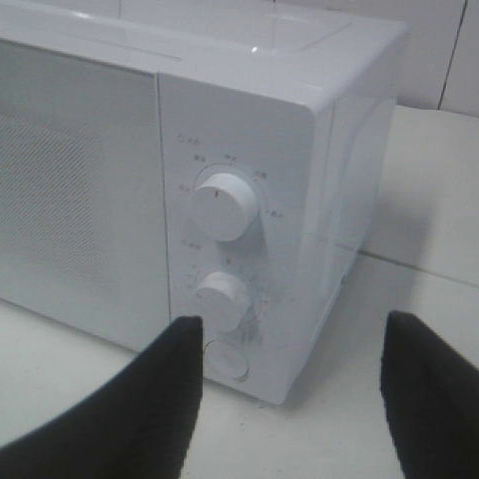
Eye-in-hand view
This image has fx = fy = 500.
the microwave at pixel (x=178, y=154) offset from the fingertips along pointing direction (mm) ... 187
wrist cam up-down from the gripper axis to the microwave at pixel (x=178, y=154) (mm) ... 5 up
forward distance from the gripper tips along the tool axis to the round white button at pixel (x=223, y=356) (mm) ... 206
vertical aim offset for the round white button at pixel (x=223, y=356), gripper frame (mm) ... 151 down
